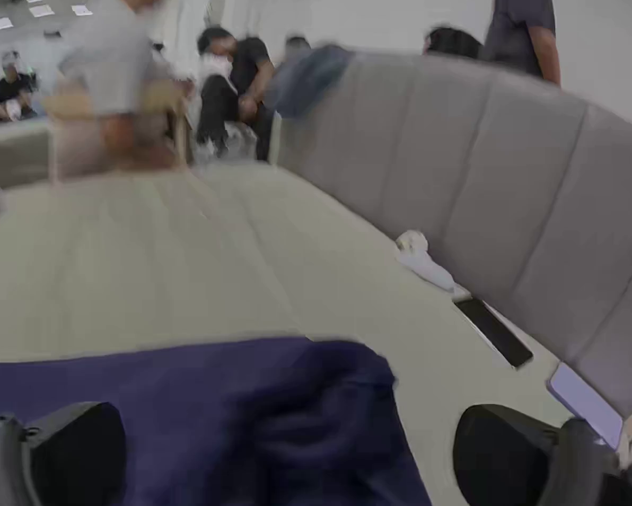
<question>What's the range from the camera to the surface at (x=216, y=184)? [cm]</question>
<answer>Maybe 73.1 cm.</answer>
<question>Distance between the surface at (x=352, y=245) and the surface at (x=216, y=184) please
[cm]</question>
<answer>Roughly 39.5 cm.</answer>
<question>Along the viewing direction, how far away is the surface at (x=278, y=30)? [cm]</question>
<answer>The camera is 288.2 cm from the surface at (x=278, y=30).</answer>
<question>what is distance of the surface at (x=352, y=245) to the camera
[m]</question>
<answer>0.568 m.</answer>
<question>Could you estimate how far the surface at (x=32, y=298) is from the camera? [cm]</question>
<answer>The camera is 27.2 cm from the surface at (x=32, y=298).</answer>
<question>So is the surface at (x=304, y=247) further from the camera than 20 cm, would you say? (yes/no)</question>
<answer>yes</answer>
